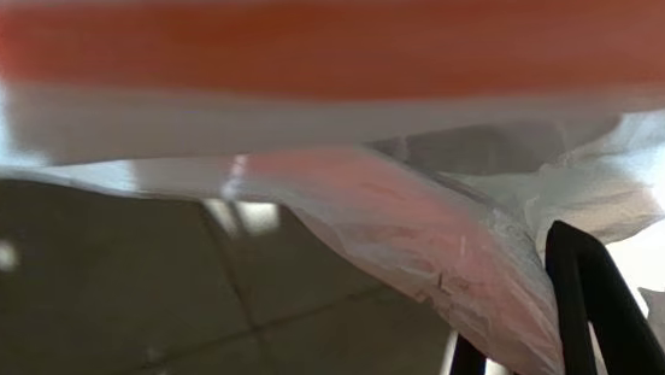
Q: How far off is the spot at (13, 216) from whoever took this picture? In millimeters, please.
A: It's roughly 433 mm from the lens.
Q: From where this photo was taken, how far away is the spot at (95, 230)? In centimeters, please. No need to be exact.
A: It's 43 cm away.
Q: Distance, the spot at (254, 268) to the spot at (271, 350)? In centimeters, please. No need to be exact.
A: Around 5 cm.
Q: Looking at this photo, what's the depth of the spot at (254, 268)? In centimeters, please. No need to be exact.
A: Around 42 cm.
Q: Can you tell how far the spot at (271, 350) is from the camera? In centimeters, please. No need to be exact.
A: Roughly 42 cm.
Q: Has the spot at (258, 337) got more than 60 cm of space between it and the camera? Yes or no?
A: no
